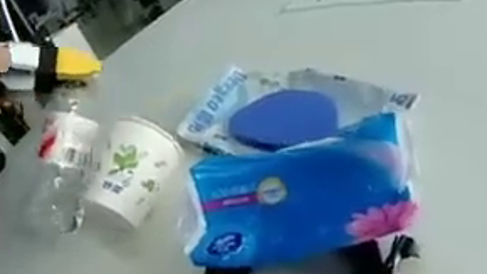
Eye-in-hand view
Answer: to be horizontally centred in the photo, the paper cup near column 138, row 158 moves right.
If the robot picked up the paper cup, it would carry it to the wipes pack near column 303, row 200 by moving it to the right in the frame.
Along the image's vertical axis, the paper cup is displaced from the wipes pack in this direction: up.
